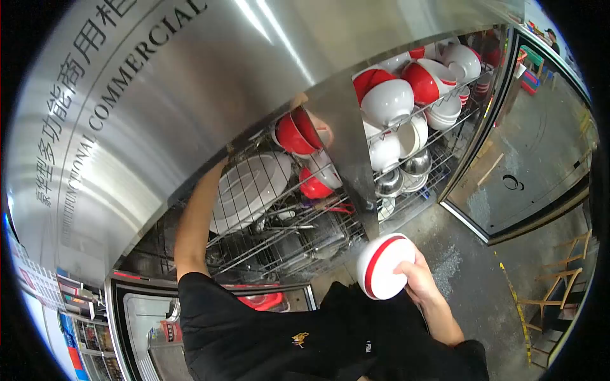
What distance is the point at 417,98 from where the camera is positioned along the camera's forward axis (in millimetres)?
368

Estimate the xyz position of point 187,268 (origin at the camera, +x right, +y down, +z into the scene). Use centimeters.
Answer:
(-21.6, 13.8, 29.1)

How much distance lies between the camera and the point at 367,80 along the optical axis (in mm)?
341

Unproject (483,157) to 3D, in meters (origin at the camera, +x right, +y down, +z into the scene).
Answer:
(1.618, -0.324, 1.192)

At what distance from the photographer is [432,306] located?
26.9 cm

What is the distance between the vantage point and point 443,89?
301 millimetres

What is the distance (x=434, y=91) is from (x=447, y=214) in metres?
1.292

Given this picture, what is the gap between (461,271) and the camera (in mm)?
1038

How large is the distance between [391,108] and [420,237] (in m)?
1.303

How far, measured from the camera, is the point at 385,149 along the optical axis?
1.478ft

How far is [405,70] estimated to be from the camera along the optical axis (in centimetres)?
34.3

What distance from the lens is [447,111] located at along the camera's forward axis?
0.466m

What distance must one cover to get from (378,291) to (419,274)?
0.081 meters

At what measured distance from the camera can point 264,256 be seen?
1025 mm

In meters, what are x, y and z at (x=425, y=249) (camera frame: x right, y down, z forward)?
(0.920, 0.438, 1.253)
